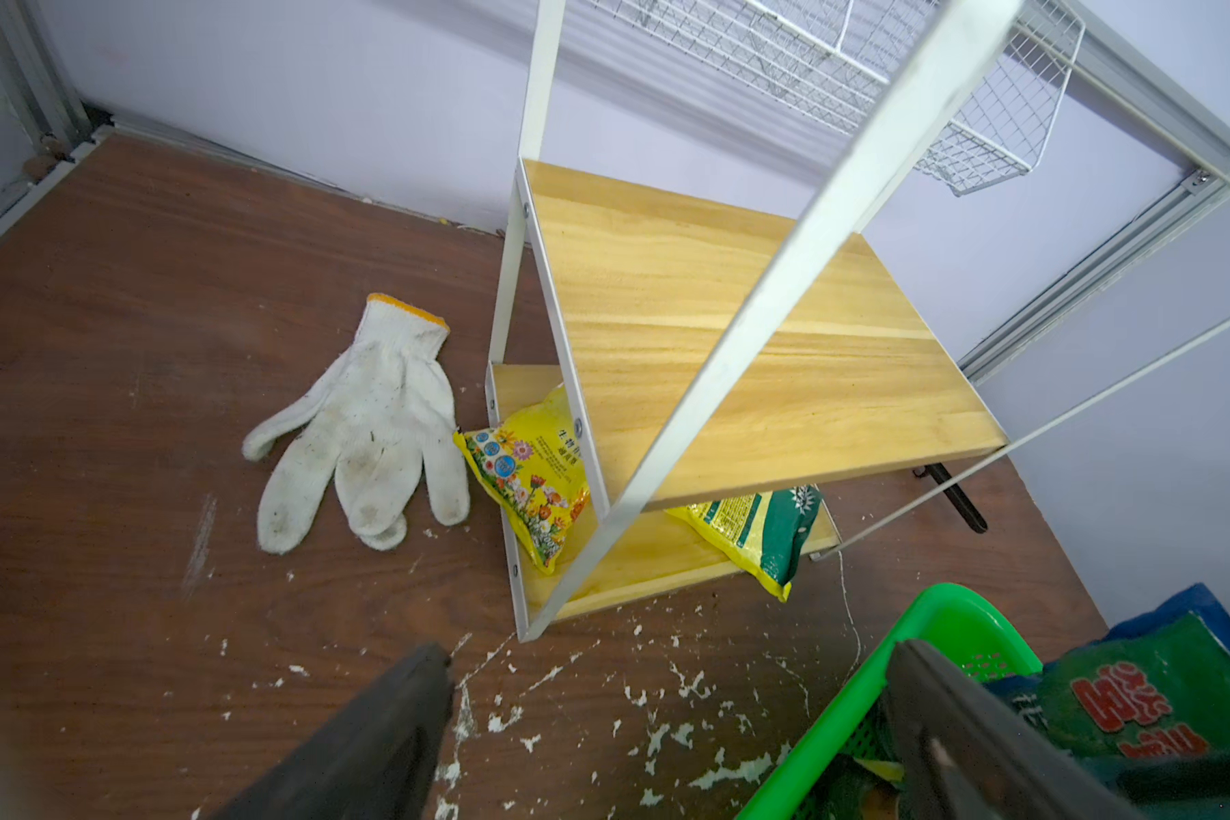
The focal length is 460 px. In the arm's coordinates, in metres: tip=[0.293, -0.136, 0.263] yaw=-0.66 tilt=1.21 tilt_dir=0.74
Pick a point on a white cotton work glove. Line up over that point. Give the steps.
White cotton work glove: at (376, 408)
Going straight down, the gripper lands at: (487, 767)
Error right in the image ≈ -0.129 m
Error up in the image ≈ 0.197 m
Image right, in the arm's axes = (cos(yaw), sin(yaw)) = (cos(-0.66), sin(-0.66)) = (0.790, -0.613)
Image up, in the arm's axes = (-sin(yaw), cos(yaw)) = (0.613, 0.790)
Move = error right × image right + error up × image up = -0.129 × (0.790, -0.613) + 0.197 × (0.613, 0.790) = (0.019, 0.235) m
New position = tip + move = (0.293, -0.136) + (0.019, 0.235) = (0.312, 0.099) m
Distance to move = √(0.019² + 0.235²) = 0.236 m
Lined up before moving (within 0.02 m)? 0.236 ≥ 0.02, so no
